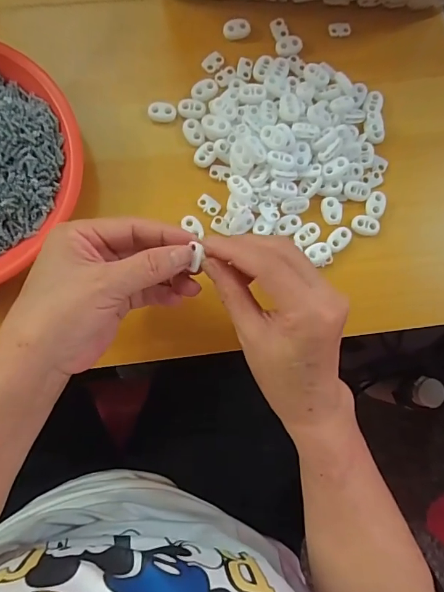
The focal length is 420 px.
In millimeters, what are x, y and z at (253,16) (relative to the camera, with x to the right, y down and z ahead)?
(26, -234, 355)

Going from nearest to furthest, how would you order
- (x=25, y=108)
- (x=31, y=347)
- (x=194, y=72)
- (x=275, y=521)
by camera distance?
(x=31, y=347) → (x=25, y=108) → (x=194, y=72) → (x=275, y=521)

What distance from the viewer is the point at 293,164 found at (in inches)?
12.86

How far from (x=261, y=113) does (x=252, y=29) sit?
8.0 cm

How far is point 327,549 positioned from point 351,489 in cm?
6.3

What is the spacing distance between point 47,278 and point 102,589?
17.4 cm

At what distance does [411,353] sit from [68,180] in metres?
0.487

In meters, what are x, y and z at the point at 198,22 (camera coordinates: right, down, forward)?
(-0.019, -0.230, 0.355)

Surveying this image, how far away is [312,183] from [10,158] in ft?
0.741

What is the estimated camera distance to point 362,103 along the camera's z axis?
1.152ft

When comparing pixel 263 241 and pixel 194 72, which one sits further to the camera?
pixel 194 72

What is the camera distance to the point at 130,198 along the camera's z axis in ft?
1.109

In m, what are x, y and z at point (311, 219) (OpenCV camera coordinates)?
(0.072, -0.062, 0.341)

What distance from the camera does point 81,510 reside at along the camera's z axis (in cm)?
36.3

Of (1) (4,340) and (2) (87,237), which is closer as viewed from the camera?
(1) (4,340)

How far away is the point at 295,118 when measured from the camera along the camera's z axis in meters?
0.335

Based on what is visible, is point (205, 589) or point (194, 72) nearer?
point (205, 589)

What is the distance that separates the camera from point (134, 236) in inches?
10.36

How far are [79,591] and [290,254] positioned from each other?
0.219m

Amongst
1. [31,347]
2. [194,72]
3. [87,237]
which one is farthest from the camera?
[194,72]

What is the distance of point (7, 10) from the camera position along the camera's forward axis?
349 mm

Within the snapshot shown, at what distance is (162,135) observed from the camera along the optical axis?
344 mm

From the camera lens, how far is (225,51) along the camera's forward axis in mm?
354
